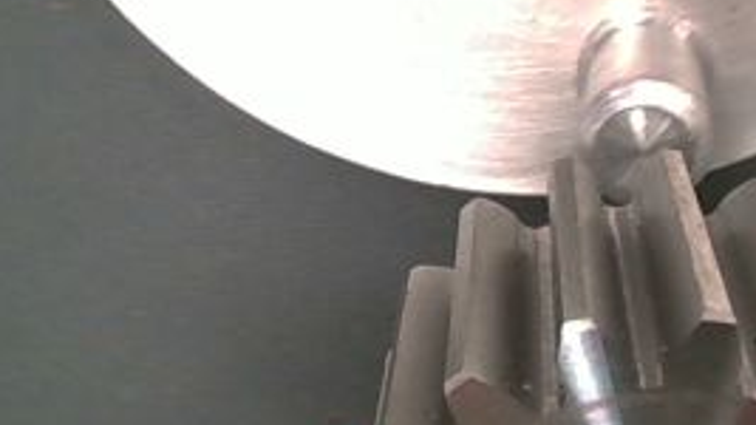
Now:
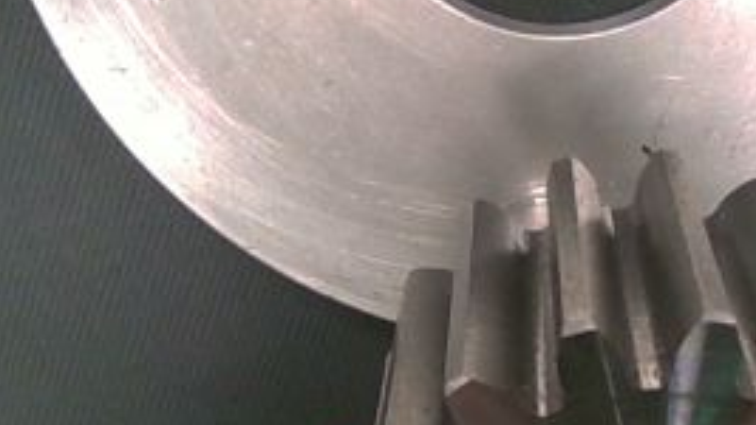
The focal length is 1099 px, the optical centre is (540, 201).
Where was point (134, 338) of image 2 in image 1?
[283, 279]
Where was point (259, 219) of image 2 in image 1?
[355, 130]
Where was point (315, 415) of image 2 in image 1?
hidden
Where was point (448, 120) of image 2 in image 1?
out of view
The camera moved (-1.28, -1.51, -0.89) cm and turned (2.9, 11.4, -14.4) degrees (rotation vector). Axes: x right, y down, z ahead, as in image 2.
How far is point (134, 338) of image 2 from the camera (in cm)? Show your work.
In image 1: (283, 279)
Lens distortion: small
Corrected for the turn = (283, 279) rotated by (-2.9, -11.4, 14.4) degrees = (19, 242)
Shift in x = 19 − 134 = -115 px
Pixels from centre = 19 − 540 = -521 px
Depth = (focal length × move right − pixels from centre × move ahead) / shift = (1099 × (-1.28) − (-521) × (-0.89)) / (-115) = (-1406.72 − 463.69) / (-115) = -1870.41 / (-115) = 16.3 cm
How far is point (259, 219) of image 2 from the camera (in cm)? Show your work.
In image 1: (355, 130)
Lens distortion: small
Corrected for the turn = (355, 130) rotated by (-2.9, -11.4, 14.4) degrees = (141, 109)
Shift in x = 141 − 259 = -118 px
Pixels from centre = 141 − 540 = -399 px
Depth = (focal length × move right − pixels from centre × move ahead) / shift = (1099 × (-1.28) − (-399) × (-0.89)) / (-118) = (-1406.72 − 355.11) / (-118) = -1761.83 / (-118) = 14.9 cm
